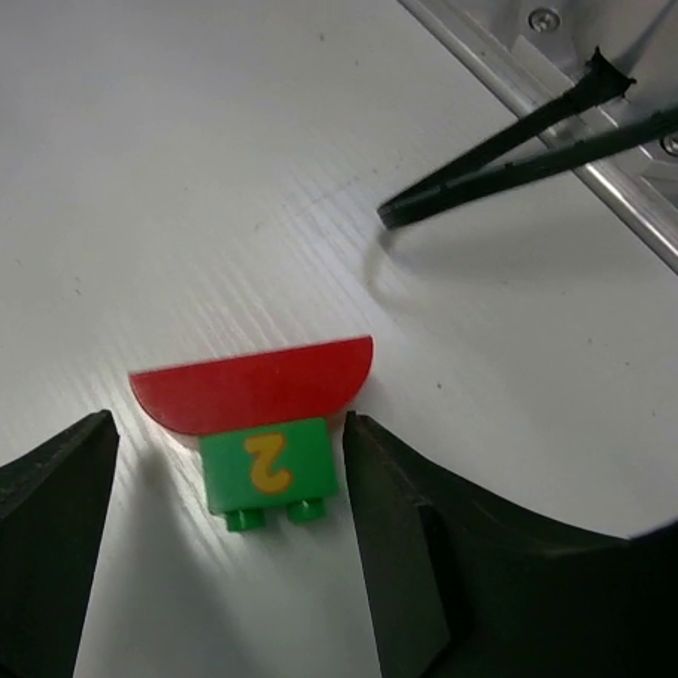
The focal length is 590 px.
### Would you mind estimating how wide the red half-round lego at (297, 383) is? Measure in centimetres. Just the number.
1.8

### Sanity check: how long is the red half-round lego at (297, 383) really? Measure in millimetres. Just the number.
57

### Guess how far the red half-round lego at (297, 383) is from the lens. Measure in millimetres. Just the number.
146

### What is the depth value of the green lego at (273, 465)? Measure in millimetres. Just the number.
140

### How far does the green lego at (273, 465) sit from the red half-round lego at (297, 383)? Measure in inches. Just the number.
0.8

